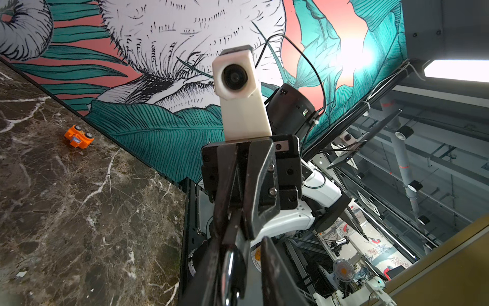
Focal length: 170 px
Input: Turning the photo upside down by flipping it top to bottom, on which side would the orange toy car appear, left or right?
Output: left
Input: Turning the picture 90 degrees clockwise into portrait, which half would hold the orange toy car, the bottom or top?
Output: top
